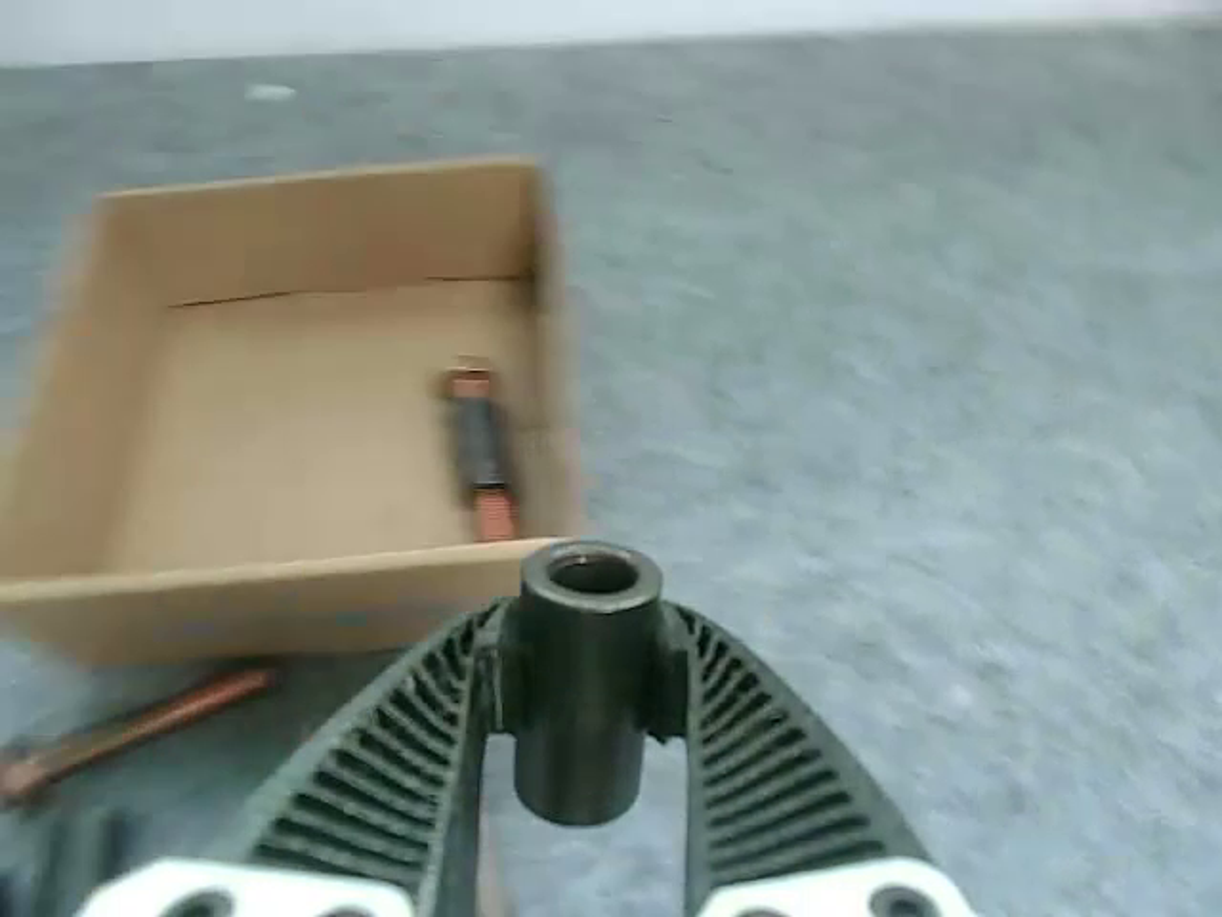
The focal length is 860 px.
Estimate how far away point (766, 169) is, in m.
0.37
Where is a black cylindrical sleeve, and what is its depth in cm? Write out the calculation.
Position in the image: (583, 681)
Edges: (583, 541), (583, 824)
Size in pixels = 824 - 541 = 283 px
Real size: about 3.8 cm
Depth = focal length * real size / size in pixels = 860 * 3.8 / 283 = 11.5 cm
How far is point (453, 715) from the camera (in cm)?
9.8
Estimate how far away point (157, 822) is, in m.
0.23
